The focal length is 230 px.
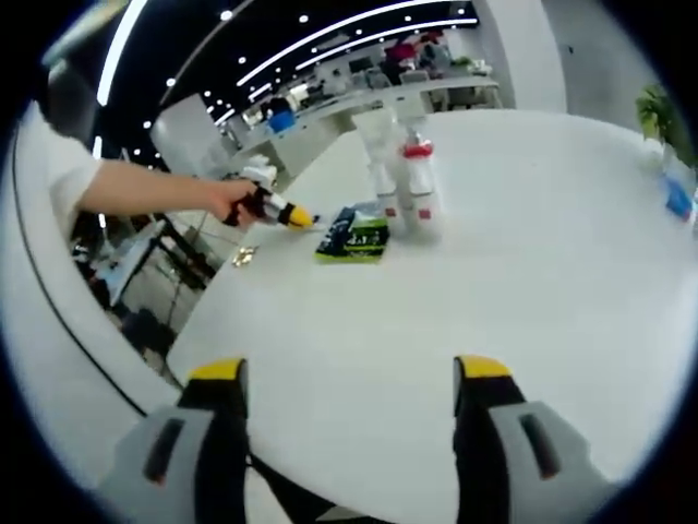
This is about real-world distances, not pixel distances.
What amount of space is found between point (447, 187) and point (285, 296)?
0.348 metres

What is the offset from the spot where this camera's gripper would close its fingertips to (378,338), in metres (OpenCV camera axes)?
(0.020, 0.033, 0.113)

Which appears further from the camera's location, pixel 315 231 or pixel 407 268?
pixel 315 231

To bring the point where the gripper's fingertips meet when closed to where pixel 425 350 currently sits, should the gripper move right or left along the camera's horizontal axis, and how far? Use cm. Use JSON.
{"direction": "right", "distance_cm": 6.5}

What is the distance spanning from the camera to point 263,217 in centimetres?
42.6

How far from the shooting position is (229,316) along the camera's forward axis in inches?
14.40

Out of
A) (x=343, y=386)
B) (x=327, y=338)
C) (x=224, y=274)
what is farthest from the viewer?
(x=224, y=274)

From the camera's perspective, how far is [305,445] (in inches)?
6.86

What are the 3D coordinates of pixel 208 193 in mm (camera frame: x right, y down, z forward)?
(-261, -121, 349)

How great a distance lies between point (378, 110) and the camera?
0.804 feet

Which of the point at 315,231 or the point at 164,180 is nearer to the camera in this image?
the point at 164,180

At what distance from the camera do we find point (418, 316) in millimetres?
241

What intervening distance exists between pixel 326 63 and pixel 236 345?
5827mm

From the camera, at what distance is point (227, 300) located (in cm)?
40.1

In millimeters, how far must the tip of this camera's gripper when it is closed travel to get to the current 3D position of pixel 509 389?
83

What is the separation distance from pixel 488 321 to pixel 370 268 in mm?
175

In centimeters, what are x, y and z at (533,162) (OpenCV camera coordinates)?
(40.2, -21.3, 34.5)

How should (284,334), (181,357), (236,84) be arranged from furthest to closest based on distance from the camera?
1. (236,84)
2. (181,357)
3. (284,334)

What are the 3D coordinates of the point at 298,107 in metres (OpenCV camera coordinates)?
(-1.206, -3.494, 4.312)

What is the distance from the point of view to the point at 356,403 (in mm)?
196

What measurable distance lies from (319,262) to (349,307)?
114mm

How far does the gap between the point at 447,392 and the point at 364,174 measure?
515mm

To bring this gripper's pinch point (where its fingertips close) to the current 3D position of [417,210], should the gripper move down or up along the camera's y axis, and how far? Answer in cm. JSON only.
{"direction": "up", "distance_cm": 11.8}

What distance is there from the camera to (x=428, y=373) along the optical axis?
19.2 cm

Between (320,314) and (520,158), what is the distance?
0.522m

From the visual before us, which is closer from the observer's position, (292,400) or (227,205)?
(292,400)

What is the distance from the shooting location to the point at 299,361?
25.4cm
